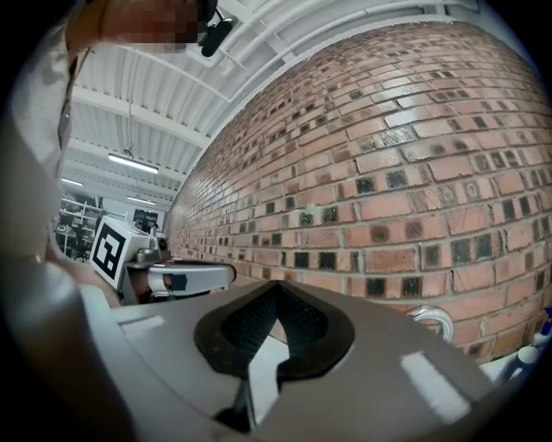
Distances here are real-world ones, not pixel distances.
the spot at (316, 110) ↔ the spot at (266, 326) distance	26 inches
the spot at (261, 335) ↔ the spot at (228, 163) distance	39 inches
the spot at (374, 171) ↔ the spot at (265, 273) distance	18 inches
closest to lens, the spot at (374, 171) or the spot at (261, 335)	the spot at (261, 335)
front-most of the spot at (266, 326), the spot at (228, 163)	the spot at (266, 326)
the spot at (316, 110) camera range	17 inches
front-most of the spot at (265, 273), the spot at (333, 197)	the spot at (333, 197)
